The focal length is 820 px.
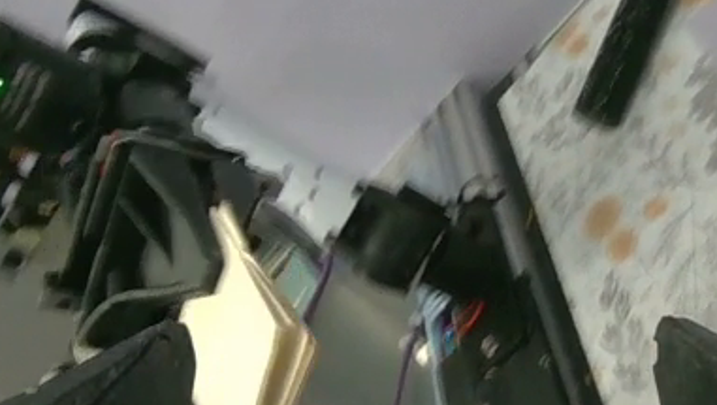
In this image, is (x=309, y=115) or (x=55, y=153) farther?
(x=309, y=115)

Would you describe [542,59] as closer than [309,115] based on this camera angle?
Yes

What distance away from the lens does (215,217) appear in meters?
0.307

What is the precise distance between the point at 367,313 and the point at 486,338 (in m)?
0.234

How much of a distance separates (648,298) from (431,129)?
0.455m

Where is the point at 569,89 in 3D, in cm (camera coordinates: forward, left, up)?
(77.3, -20.4, 10.8)

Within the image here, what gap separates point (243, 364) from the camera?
253 mm

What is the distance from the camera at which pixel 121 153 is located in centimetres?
33.9

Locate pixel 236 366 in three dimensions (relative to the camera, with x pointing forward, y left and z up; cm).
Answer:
(25.7, 3.8, -5.1)

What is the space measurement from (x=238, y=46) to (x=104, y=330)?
0.616 m

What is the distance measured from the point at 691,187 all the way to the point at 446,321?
27.7 cm

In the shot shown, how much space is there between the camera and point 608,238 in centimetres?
63.1

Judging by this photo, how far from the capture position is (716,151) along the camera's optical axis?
0.575 metres

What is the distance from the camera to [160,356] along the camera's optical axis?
5.24 inches

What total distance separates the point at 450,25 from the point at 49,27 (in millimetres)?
436

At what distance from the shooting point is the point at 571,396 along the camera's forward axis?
590 millimetres

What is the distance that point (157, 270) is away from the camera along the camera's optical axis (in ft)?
1.111

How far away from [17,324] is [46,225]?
1.606 meters

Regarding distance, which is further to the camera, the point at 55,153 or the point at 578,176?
the point at 578,176

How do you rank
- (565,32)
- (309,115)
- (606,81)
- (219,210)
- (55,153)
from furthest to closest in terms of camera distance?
(309,115), (565,32), (606,81), (55,153), (219,210)

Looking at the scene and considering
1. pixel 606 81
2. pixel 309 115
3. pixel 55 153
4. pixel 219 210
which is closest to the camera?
pixel 219 210

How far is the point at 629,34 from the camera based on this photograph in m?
0.676

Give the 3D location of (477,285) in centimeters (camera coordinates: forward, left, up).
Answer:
(72.0, -10.7, -7.4)
